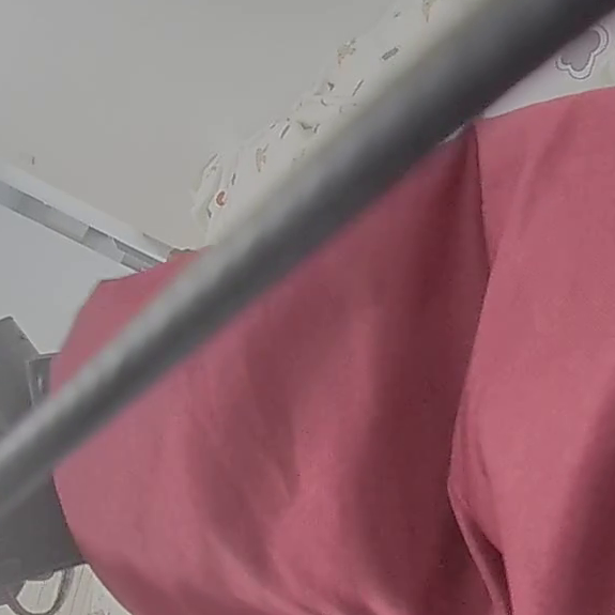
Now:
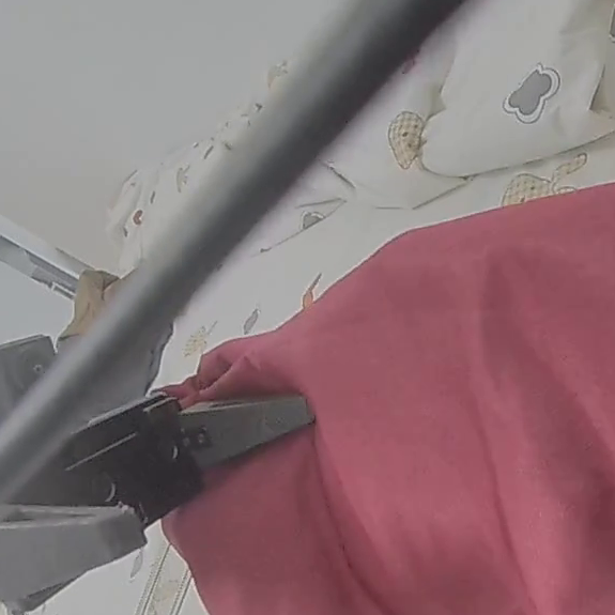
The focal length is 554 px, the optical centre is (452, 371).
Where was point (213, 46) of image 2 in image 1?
[283, 29]
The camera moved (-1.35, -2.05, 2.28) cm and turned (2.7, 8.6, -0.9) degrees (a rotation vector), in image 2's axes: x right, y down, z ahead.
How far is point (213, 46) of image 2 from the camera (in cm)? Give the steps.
In image 1: (283, 29)
Lens distortion: too large to triangulate
Depth by eye: about 108.6 cm
